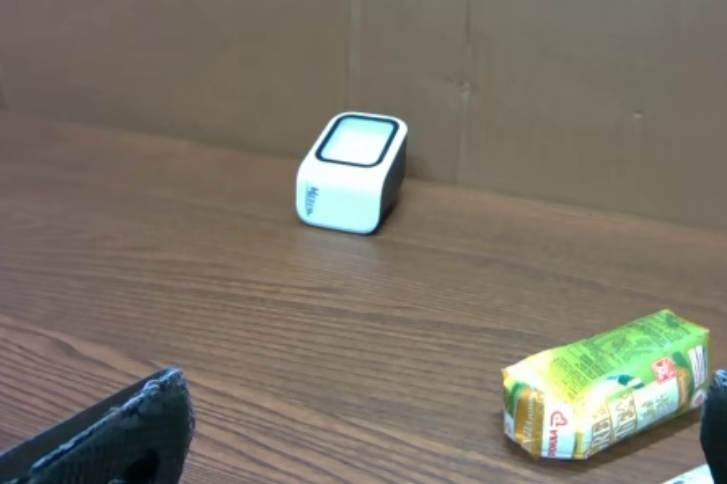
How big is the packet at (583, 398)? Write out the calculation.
Real size: about 13.1 cm
Edge pixels: (504, 425), (708, 356)
Size in the image = sqrt((708 - 504)^2 + (425 - 356)^2) = 215 px
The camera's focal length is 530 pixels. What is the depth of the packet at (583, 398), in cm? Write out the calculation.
Distance = focal length * real size / size in the image = 530 * 13.1 / 215 = 32.3 cm
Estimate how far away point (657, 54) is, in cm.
53.8
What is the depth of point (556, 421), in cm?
28.5
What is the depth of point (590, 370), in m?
0.306
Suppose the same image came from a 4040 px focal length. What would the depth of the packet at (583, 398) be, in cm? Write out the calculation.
Distance = focal length * real size / size in the image = 4040 * 13.1 / 215 = 246.2 cm
